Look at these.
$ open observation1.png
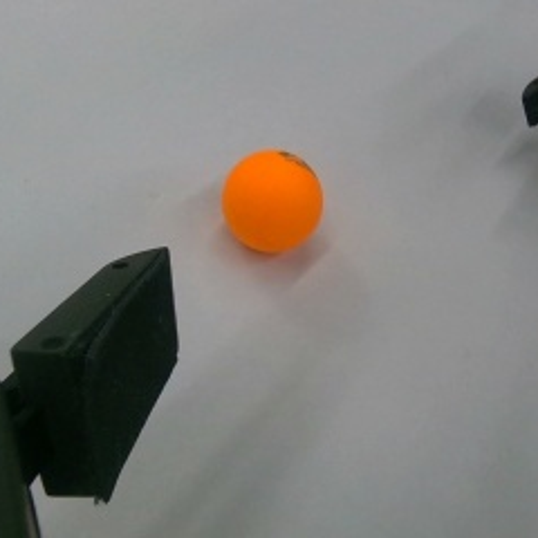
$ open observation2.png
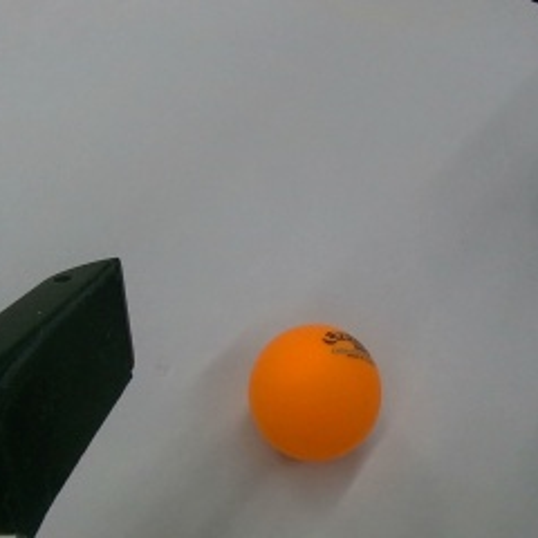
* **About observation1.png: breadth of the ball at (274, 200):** 3.9 cm
